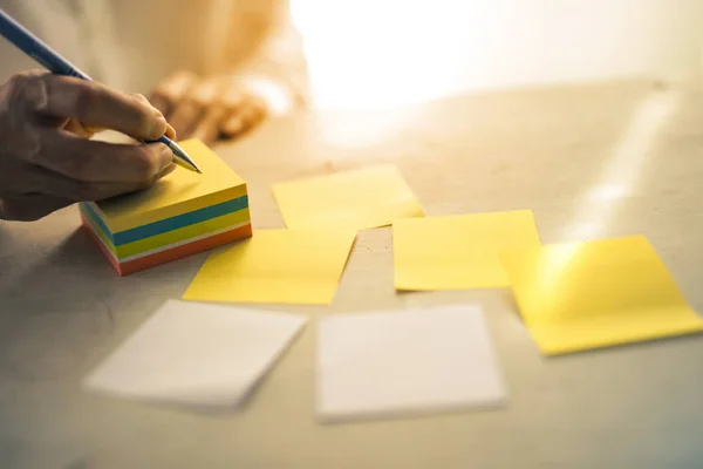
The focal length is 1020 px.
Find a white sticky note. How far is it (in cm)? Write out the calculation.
Location: (196, 354)
Edge pixels: (83, 380), (304, 324)
Span in pixels = √((304 - 83)² + (380 - 324)²) = 228 px
Actual span ≈ 10.5 cm
Distance = focal length · actual span / span in pixels = 1020 · 10.5 / 228 = 47.0 cm
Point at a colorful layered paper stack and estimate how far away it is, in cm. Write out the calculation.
Location: (172, 215)
Edge pixels: (97, 242), (246, 188)
Span in pixels = √((246 - 97)² + (242 - 188)²) = 158 px
Actual span ≈ 8.3 cm
Distance = focal length · actual span / span in pixels = 1020 · 8.3 / 158 = 53.6 cm
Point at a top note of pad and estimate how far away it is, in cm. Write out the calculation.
Location: (175, 192)
Edge pixels: (103, 219), (232, 170)
Span in pixels = √((232 - 103)² + (219 - 170)²) = 138 px
Actual span ≈ 7.2 cm
Distance = focal length · actual span / span in pixels = 1020 · 7.2 / 138 = 53.2 cm
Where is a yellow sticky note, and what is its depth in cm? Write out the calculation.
Location: (275, 269)
Edge pixels: (189, 286), (348, 255)
Span in pixels = √((348 - 189)² + (286 - 255)²) = 162 px
Actual span ≈ 8.5 cm
Distance = focal length · actual span / span in pixels = 1020 · 8.5 / 162 = 53.5 cm
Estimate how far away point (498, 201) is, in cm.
59.0
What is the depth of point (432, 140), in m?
0.692
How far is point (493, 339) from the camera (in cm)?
47.3
